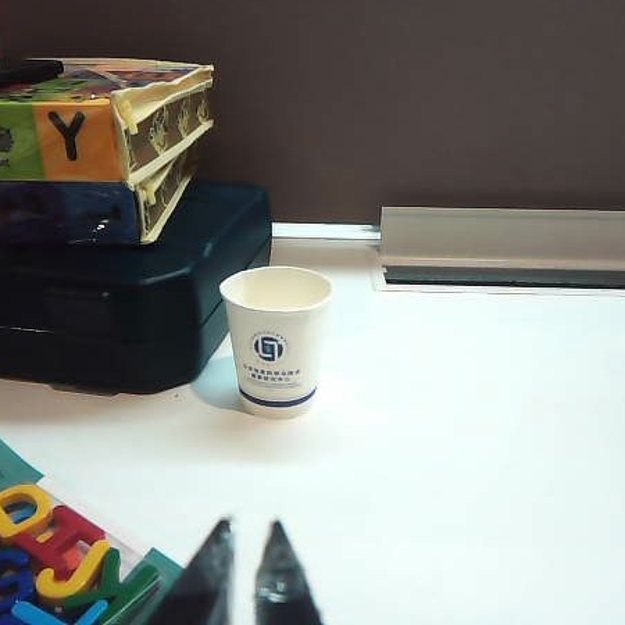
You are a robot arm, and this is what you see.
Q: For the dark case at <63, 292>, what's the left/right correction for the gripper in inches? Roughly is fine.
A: left 6
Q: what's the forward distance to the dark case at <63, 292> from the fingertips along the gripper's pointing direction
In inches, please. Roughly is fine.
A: 12
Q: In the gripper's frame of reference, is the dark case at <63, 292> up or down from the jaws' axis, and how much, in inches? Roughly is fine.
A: down 5
